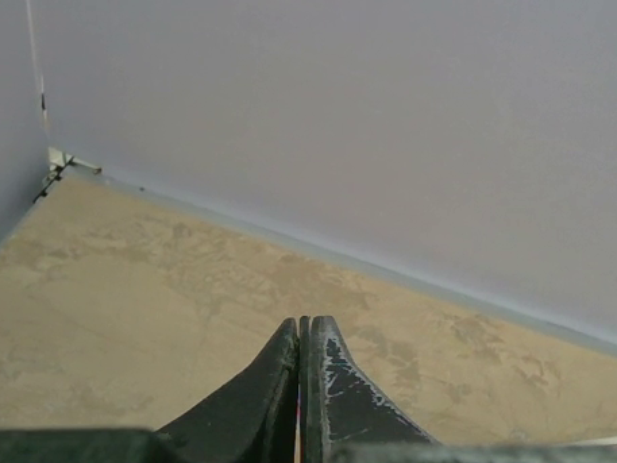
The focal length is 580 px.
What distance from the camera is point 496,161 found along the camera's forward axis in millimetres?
548

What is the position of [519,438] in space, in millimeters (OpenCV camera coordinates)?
(210, 205, 563)

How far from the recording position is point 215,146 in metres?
0.628

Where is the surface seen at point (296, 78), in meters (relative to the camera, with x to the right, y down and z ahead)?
(-0.011, -0.143, 0.545)

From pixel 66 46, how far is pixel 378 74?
315 mm

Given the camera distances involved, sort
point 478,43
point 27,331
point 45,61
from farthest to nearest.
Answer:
point 45,61
point 27,331
point 478,43

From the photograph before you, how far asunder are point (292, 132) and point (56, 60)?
0.831 feet

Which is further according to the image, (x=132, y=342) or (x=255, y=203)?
(x=255, y=203)

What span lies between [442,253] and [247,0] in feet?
1.099

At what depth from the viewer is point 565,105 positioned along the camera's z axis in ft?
1.615

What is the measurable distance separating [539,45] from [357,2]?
0.505 feet

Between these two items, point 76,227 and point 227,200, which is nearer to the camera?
point 76,227

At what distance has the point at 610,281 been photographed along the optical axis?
0.614 meters

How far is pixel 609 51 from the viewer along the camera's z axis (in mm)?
451

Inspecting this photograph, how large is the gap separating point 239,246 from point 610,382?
0.447 metres

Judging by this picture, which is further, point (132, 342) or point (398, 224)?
point (398, 224)

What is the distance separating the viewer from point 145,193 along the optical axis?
0.680 m

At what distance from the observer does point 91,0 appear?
547 millimetres

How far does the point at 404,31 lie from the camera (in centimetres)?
48.6

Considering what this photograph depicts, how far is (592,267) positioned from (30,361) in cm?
56.1

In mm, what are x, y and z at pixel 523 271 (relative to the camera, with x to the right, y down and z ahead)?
(241, 45, 637)

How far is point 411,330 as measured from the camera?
62.6 centimetres

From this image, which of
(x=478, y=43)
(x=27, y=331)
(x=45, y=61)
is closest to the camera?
(x=478, y=43)
